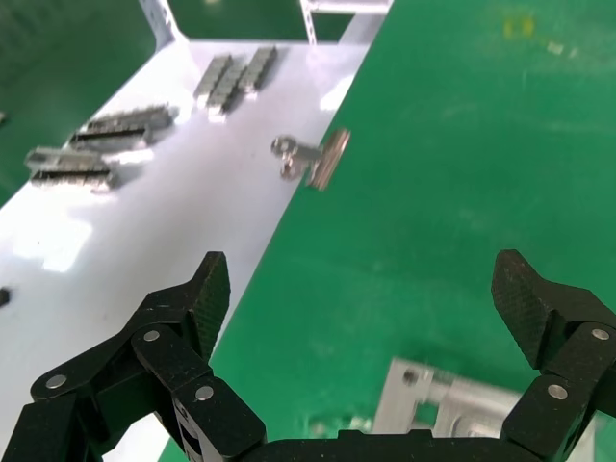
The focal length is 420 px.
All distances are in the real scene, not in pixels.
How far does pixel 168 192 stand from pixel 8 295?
0.686ft

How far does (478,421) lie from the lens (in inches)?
8.73

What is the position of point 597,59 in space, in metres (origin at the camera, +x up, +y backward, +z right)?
(0.167, -0.391, 0.281)

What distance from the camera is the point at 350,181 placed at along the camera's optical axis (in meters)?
0.351

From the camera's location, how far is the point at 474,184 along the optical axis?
326 mm

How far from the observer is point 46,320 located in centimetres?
45.5

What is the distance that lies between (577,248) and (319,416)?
0.206 metres

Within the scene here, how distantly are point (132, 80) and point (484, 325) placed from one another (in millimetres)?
680

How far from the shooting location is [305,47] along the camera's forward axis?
683 mm

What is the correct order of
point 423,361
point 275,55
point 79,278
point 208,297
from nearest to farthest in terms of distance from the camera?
point 208,297 < point 423,361 < point 79,278 < point 275,55

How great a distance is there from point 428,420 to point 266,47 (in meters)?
0.622

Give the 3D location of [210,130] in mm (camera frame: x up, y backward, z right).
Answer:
(140, -593, -135)

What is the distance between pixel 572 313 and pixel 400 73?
0.367 metres

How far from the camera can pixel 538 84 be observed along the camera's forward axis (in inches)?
15.12

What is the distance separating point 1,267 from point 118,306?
182mm

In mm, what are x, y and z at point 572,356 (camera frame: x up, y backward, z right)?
(-29, -92, 61)

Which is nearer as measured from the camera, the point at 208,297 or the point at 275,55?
the point at 208,297

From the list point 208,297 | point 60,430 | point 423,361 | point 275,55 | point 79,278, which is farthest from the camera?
point 275,55

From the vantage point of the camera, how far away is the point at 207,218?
0.496m

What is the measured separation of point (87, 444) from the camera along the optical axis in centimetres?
9.3

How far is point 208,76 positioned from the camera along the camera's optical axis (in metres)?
0.655

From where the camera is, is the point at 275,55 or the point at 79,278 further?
the point at 275,55

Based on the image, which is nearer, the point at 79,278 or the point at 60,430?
the point at 60,430
